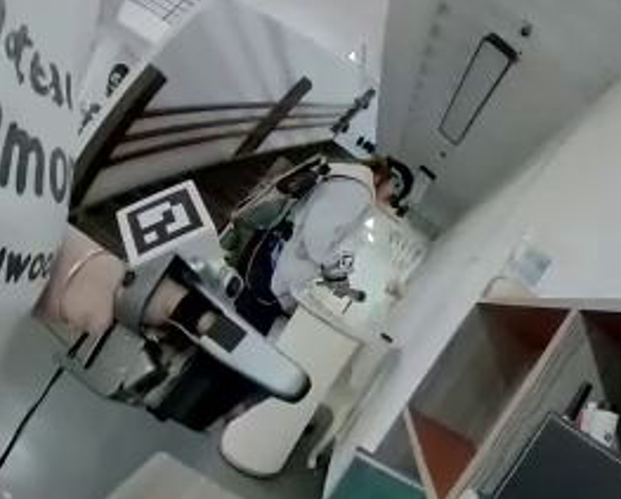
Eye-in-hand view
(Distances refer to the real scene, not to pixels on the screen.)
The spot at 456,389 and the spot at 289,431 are 1186 millimetres apart.
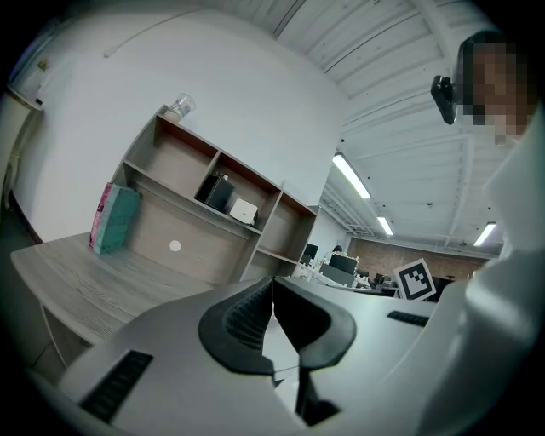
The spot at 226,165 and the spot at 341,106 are 1440 millimetres apart.
